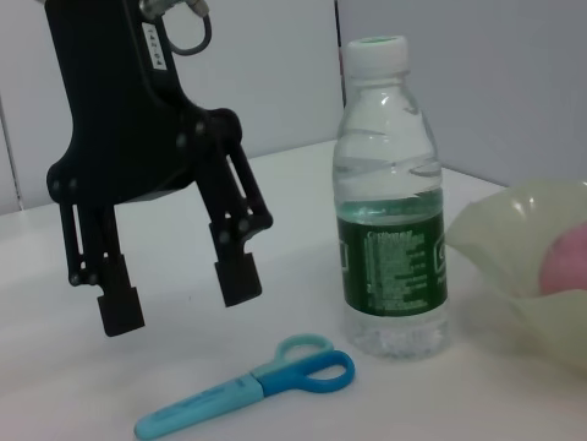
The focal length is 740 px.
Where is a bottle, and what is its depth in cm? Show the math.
Location: (385, 162)
Edges: (380, 38), (395, 358)
Apparent size = √((395 - 380)² + (358 - 38)²) = 320 px
Physical size ≈ 17.6 cm
Distance = focal length · physical size / apparent size = 740 · 17.6 / 320 = 40.7 cm
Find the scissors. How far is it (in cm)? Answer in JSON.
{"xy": [281, 374], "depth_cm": 40.4}
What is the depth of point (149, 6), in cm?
31.6
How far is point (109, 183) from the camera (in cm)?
31.9
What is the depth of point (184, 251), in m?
0.62
